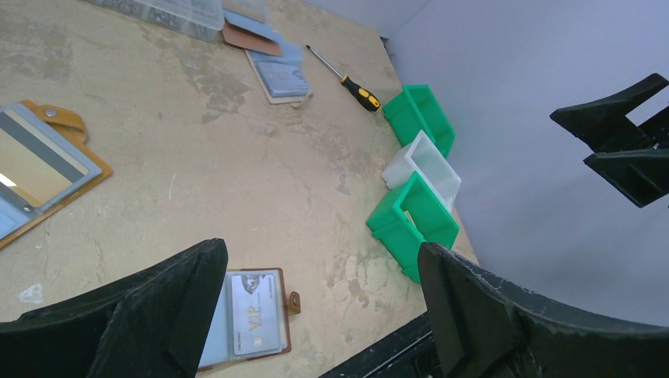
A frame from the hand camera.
Operator check: the silvery-grey credit card left or right of TCP? Reply in plain English.
Answer: Horizontally, the silvery-grey credit card is offset from the gripper to the left.
If we only count the gripper's forward direction, how far is the silvery-grey credit card from the fingertips, in millimeters? Reply in plain English.
Answer: Along the tool axis, the silvery-grey credit card sits beyond the tool tip by 57 mm.
